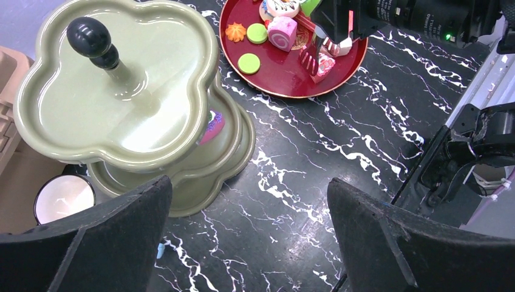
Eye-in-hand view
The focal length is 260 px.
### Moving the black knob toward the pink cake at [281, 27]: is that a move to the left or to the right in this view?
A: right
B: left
A: right

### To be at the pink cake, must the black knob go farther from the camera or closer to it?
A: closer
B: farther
B: farther

